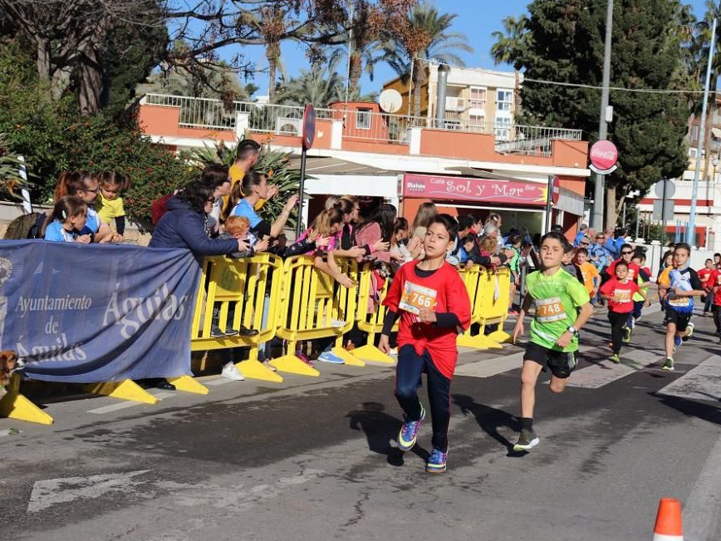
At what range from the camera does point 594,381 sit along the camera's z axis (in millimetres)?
12232

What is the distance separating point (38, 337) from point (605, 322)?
15.2 meters

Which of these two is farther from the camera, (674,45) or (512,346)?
(674,45)

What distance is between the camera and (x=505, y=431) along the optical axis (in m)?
8.57

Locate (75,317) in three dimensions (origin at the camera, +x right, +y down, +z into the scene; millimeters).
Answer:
(-2356, 391, 8665)

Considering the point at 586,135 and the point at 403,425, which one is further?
the point at 586,135

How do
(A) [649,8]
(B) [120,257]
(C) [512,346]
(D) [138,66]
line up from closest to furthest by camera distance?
1. (B) [120,257]
2. (C) [512,346]
3. (D) [138,66]
4. (A) [649,8]

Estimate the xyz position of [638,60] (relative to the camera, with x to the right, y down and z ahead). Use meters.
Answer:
(11.72, -8.87, 44.68)

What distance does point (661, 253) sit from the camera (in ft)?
126

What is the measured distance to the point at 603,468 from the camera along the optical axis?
7300 millimetres

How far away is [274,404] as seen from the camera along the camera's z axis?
920 cm

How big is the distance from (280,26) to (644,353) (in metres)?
9.31

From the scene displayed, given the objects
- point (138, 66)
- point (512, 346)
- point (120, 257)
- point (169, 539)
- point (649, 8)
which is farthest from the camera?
point (649, 8)

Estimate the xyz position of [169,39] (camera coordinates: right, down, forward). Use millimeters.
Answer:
(-3909, -4715, 21461)

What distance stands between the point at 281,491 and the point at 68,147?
1189cm

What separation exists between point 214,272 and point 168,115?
22.3 metres

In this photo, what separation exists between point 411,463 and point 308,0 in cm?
1472

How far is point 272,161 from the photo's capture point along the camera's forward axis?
19058 millimetres

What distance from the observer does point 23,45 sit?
2154 cm

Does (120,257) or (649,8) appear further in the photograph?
(649,8)

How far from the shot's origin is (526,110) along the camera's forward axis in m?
50.0

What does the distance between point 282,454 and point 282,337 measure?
4424mm

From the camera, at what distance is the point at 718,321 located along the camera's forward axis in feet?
62.1
